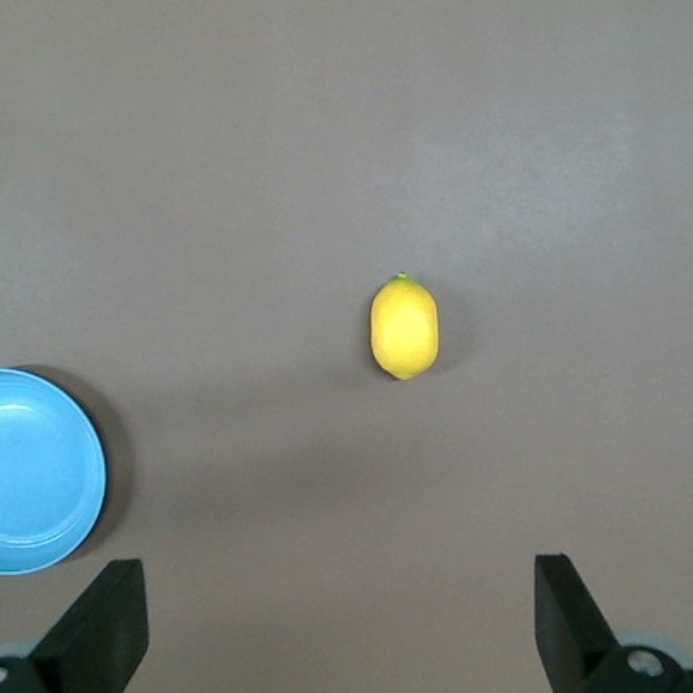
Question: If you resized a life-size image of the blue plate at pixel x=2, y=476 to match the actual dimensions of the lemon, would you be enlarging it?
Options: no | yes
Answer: no

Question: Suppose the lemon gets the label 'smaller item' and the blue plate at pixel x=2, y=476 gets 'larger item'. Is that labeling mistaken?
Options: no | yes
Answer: no

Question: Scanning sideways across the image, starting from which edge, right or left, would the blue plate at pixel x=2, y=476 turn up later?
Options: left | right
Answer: right

